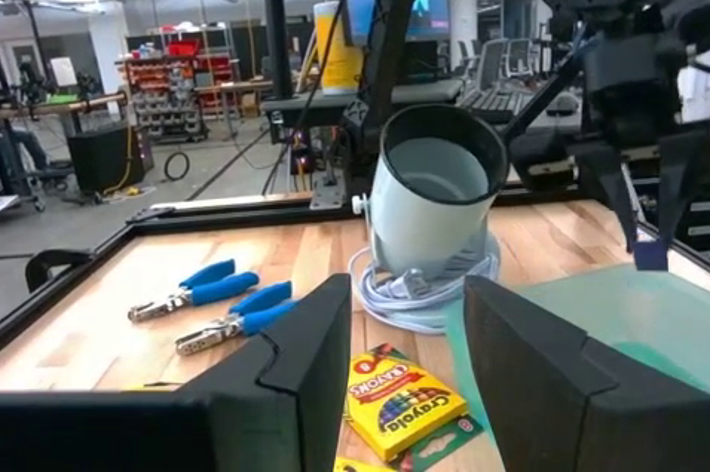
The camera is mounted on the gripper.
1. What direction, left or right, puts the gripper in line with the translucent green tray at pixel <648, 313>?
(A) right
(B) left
(A) right
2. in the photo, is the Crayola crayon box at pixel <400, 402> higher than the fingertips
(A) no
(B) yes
(A) no
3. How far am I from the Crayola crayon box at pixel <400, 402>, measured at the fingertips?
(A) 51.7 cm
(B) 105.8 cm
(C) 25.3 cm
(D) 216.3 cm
(C) 25.3 cm
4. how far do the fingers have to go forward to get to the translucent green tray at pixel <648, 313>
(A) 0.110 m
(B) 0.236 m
(B) 0.236 m
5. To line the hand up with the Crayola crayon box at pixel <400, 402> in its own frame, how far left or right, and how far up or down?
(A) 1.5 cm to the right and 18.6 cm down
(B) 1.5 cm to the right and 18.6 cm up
(A) 1.5 cm to the right and 18.6 cm down
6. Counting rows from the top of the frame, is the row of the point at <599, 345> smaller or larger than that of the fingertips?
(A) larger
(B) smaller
(A) larger
